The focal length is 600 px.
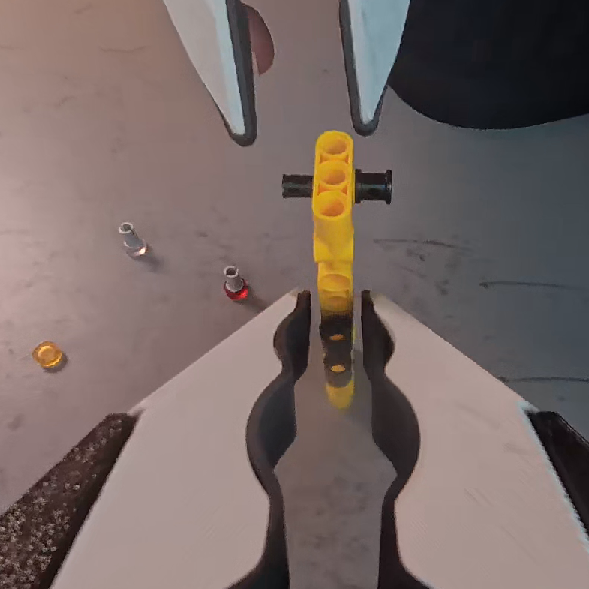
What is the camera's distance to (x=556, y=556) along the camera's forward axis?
0.068 m

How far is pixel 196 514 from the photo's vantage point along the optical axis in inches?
3.04

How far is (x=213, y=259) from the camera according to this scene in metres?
0.223

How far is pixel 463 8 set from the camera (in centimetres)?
26.0

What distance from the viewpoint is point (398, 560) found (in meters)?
0.069

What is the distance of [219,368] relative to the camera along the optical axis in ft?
0.354

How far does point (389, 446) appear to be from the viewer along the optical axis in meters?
0.107

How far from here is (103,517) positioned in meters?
0.078

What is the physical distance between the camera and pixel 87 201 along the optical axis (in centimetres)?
24.2
